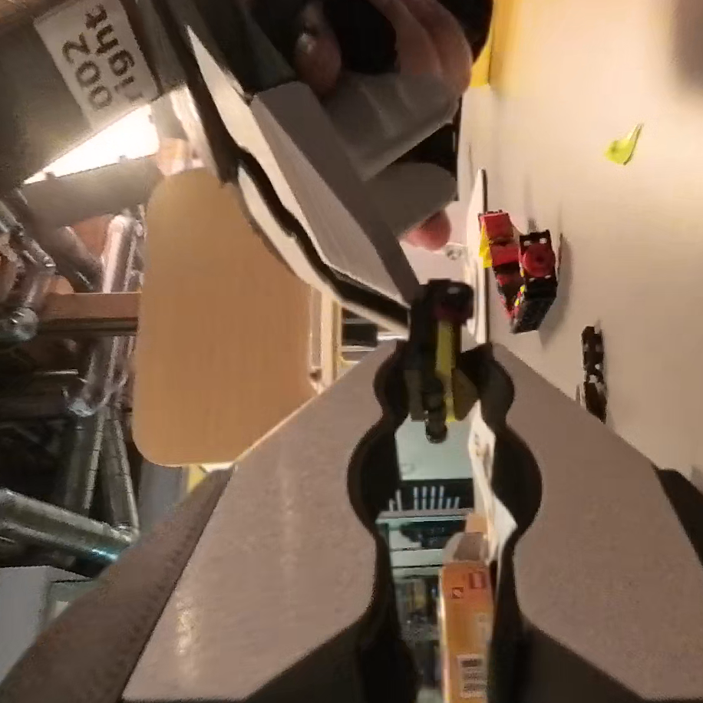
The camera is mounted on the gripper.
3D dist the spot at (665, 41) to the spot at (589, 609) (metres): 0.17
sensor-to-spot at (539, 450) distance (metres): 0.09
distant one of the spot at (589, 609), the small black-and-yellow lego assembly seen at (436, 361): small black-and-yellow lego assembly seen at (436, 361)
